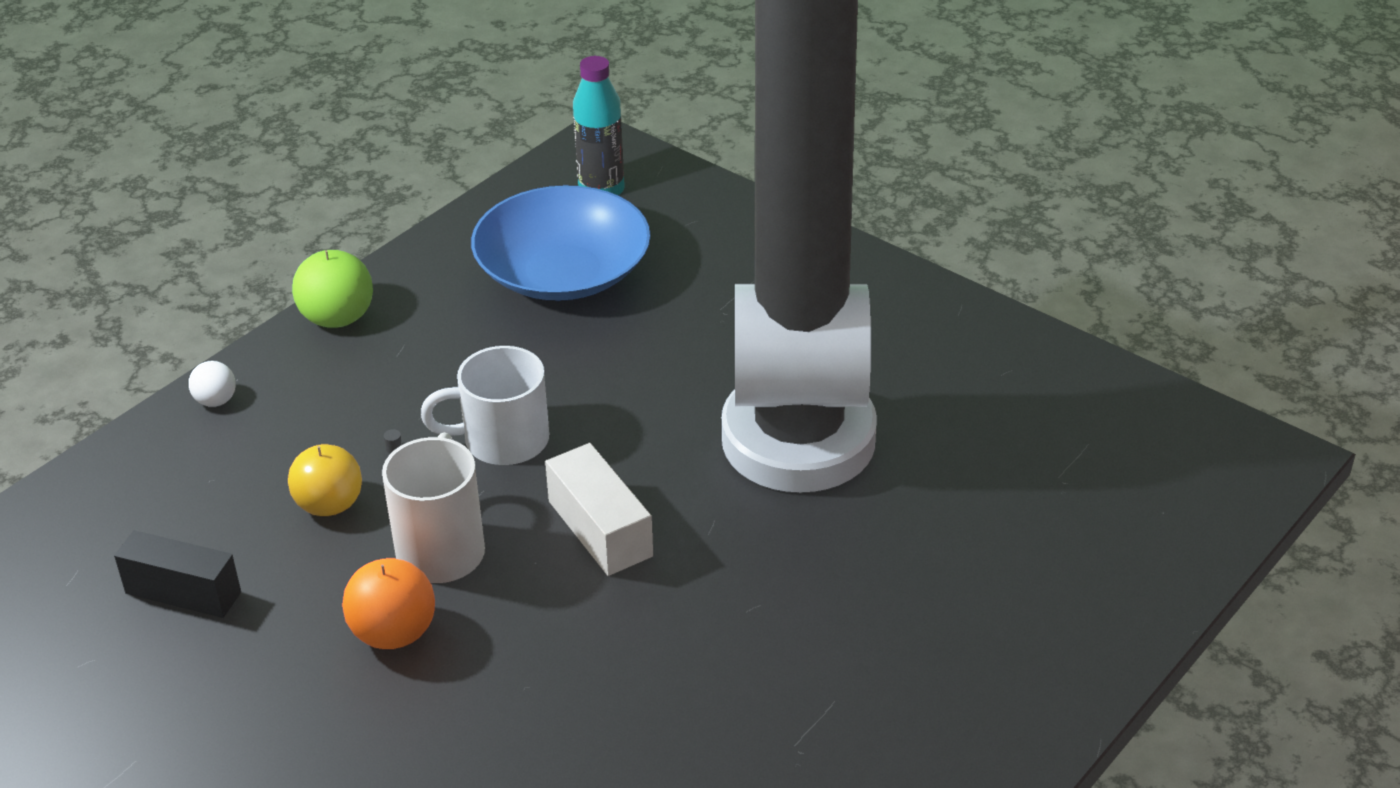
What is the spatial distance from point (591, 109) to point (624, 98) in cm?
151.9

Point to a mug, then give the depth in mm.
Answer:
(498, 420), 1769 mm

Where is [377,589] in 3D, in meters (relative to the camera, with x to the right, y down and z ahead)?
(-0.261, 0.158, 1.596)

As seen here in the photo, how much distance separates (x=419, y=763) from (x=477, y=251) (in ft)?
2.028

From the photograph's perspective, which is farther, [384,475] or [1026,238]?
[1026,238]

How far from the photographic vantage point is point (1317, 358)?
297.2cm

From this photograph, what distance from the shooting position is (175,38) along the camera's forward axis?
12.221ft

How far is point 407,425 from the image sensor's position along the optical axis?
184.7 centimetres

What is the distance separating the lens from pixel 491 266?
199.5 cm

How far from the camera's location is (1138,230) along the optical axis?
10.573 feet

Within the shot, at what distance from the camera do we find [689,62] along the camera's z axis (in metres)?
3.634

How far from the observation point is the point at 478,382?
1824 mm

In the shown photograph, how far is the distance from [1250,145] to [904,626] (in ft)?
6.623

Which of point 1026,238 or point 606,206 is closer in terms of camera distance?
point 606,206

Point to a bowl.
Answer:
(560, 241)

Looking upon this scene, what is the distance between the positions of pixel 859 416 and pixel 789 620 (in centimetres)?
23.1

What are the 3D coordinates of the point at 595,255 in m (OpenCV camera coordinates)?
(-0.108, -0.143, 2.036)

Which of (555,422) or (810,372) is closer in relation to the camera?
(810,372)

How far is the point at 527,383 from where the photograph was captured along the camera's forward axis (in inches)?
72.08
